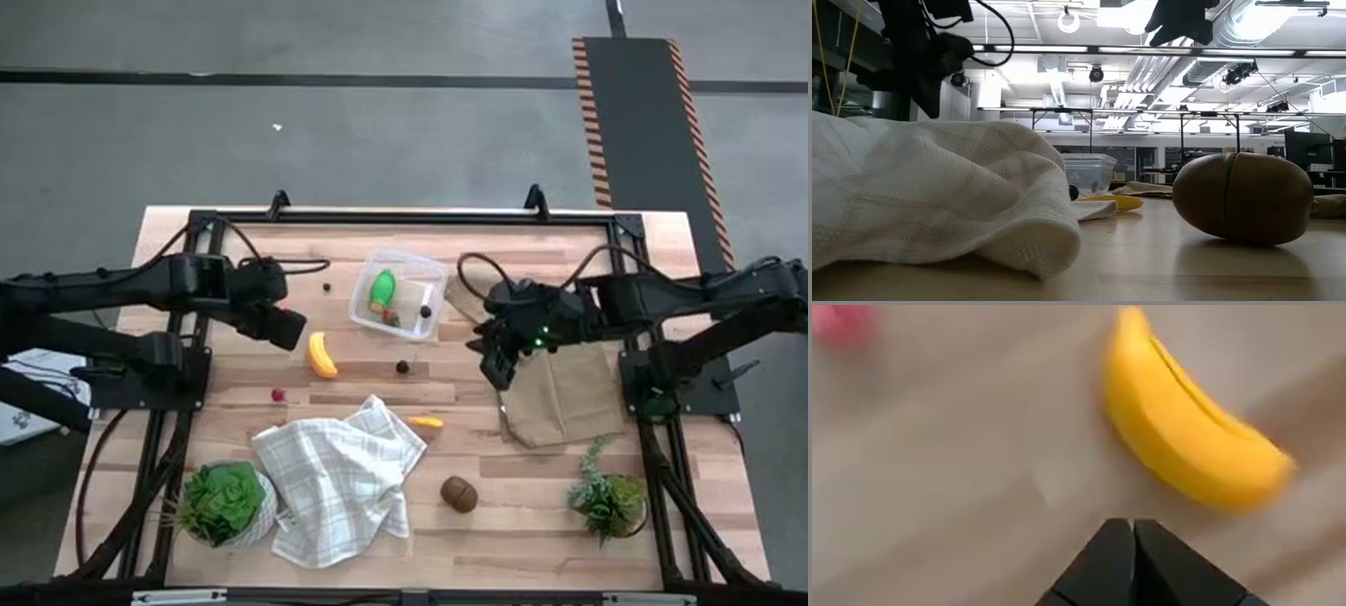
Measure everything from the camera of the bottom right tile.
- the banana at (1191, 437) range from camera: 0.216m.
- pixel (1245, 484) depth estimate: 0.223m.
- pixel (978, 475) range from camera: 0.232m.
- pixel (1250, 494) camera distance: 0.225m.
- pixel (1089, 414) distance from lens: 0.238m.
- the banana at (1191, 437) to pixel (1250, 494) dist: 0.036m.
